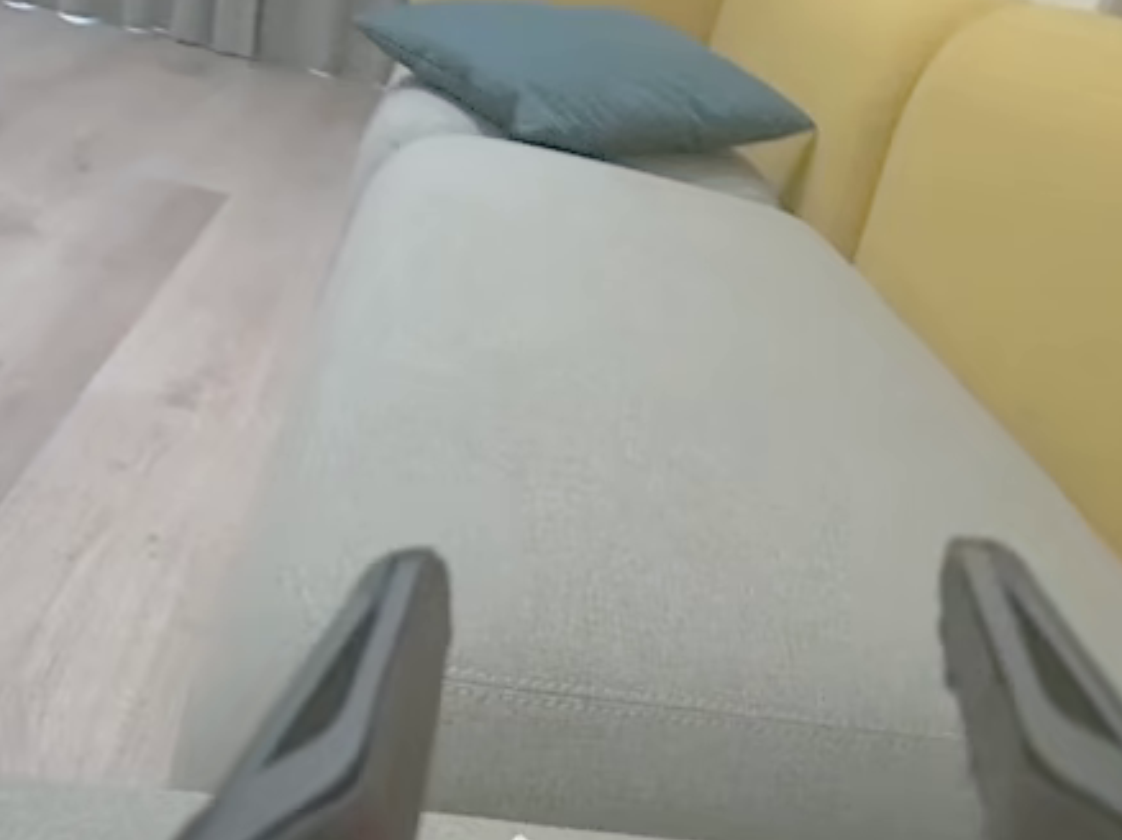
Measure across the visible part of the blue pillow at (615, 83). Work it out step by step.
Actual span ≈ 52.6 cm
Edges: (402, 64), (785, 99)
Span in pixels = √((785 - 402)² + (99 - 64)²) = 385 px
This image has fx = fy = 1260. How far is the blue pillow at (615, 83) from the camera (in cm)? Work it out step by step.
Depth = focal length × actual span / span in pixels = 1260 × 52.6 / 385 = 172.1 cm
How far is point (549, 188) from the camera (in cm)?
128.9
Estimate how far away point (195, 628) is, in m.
1.074
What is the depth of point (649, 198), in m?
1.402
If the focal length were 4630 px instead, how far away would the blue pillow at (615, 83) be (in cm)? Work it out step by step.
Depth = focal length × actual span / span in pixels = 4630 × 52.6 / 385 = 632.6 cm
